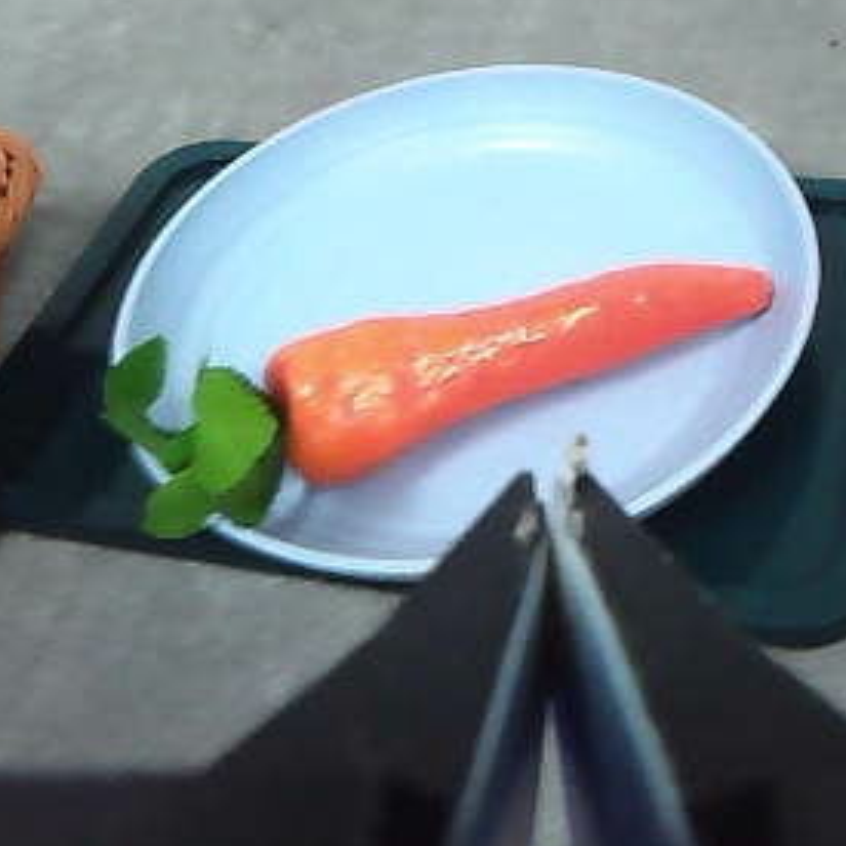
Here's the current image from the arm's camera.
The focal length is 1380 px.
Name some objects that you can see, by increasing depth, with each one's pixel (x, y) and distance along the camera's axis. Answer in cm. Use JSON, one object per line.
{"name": "orange carrot", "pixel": [355, 395], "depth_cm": 35.0}
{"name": "light blue plate", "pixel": [466, 189], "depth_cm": 45.2}

